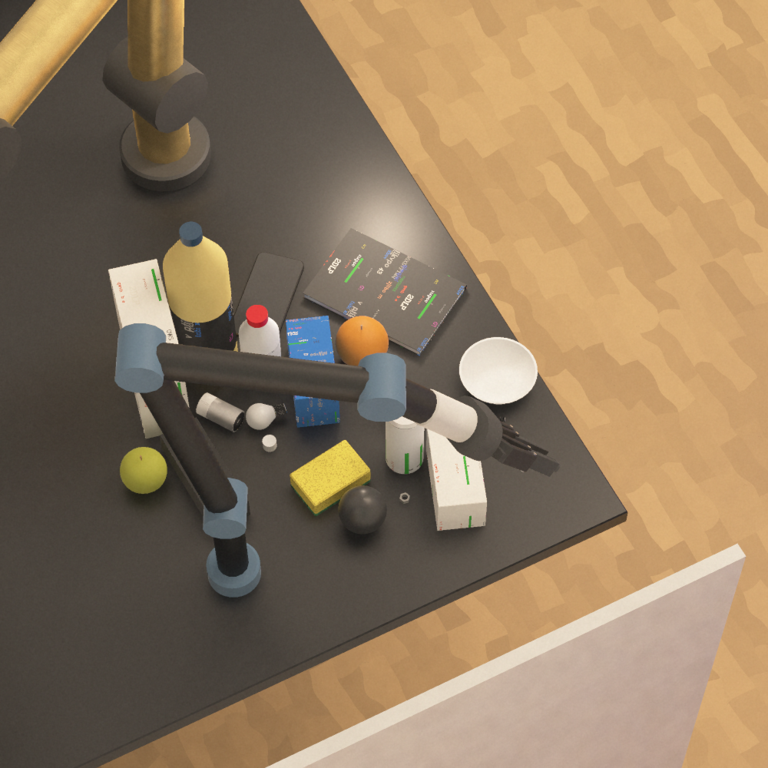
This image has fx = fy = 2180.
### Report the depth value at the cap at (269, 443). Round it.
Approximately 3.1 metres.

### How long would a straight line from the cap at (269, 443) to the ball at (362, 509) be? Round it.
My estimate is 0.2 metres.

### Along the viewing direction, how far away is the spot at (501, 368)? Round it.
Roughly 3.1 metres.

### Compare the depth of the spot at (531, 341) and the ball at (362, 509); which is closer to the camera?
The nearer one is the ball at (362, 509).

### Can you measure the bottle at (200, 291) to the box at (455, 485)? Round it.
approx 0.4 metres

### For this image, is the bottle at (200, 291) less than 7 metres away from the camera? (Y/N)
Y

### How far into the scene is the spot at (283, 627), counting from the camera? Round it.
Around 2.9 metres.

